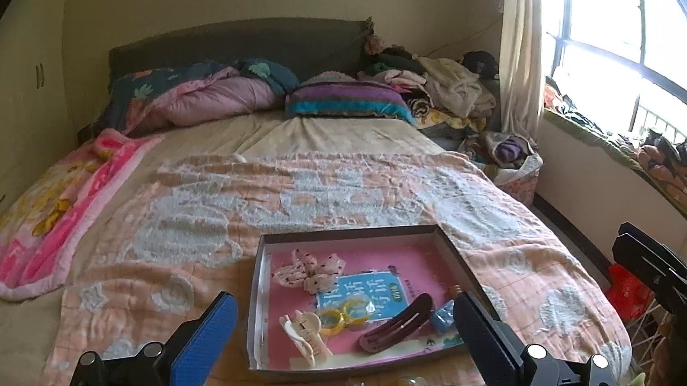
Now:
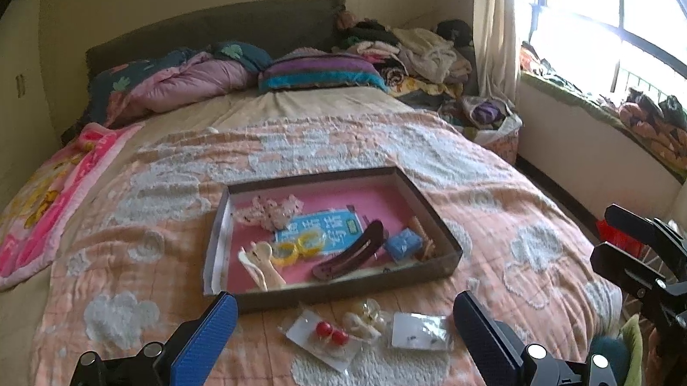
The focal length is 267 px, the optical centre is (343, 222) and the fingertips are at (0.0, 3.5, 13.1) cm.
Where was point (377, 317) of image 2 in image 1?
out of view
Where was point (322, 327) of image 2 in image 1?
out of view
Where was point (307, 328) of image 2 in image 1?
out of view
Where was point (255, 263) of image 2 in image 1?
[303, 337]
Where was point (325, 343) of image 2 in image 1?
out of view
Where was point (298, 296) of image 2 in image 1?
[348, 373]
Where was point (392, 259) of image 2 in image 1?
[435, 330]
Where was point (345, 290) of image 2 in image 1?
[393, 366]
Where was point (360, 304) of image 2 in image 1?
[407, 379]
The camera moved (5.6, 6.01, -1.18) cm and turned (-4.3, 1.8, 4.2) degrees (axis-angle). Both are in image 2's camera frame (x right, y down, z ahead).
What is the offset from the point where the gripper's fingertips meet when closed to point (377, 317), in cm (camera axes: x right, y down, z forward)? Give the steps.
In image 1: out of view, so can't triangulate
Depth by eye ≈ 25.8 cm
Right of the camera ≈ 3.5 cm
Down from the camera ≈ 9.7 cm
From the fingertips = (right, down, depth) - fingertips = (3.5, 9.7, 25.8) - (0.0, 3.5, 13.1) = (3.5, 6.2, 12.7) cm
Between the fingers? no
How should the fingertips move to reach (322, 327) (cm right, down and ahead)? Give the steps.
In image 1: out of view, so can't triangulate
Depth by eye ≈ 24.8 cm
Right of the camera ≈ -2.0 cm
Down from the camera ≈ 10.4 cm
From the fingertips = (right, down, depth) - fingertips = (-2.0, 10.4, 24.8) - (0.0, 3.5, 13.1) = (-2.0, 6.9, 11.7) cm
Between the fingers? no
